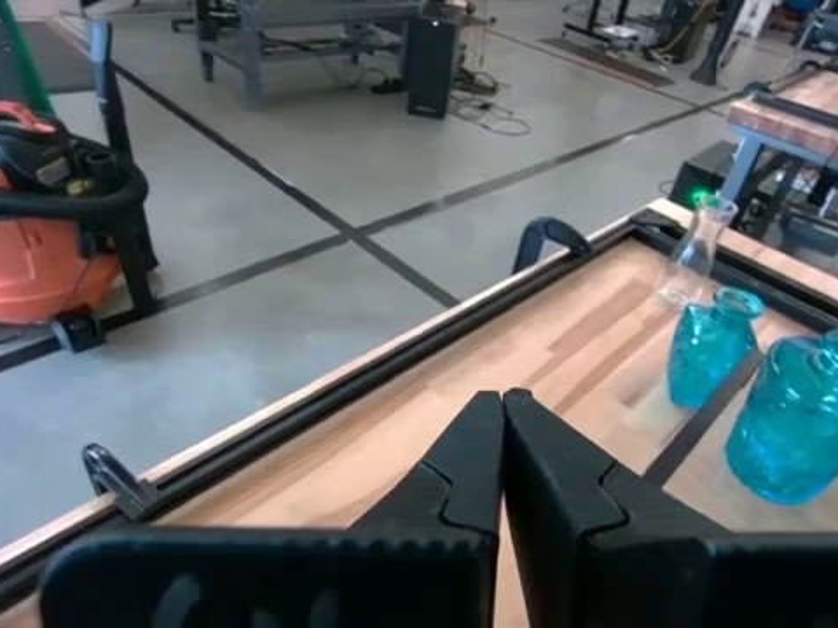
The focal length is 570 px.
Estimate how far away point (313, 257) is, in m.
2.237
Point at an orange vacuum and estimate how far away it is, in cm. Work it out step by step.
Location: (25, 197)
Opposite edges: (15, 103), (26, 325)
Size in the image = sqrt((26 - 15)**2 + (325 - 103)**2) = 222 px
Real size ~ 59.6 cm
Distance from the camera = focal length * real size / size in the image = 570 * 59.6 / 222 = 153.0 cm
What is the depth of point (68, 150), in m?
1.536
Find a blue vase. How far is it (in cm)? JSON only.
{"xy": [824, 410], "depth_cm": 28.2}
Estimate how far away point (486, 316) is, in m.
0.658
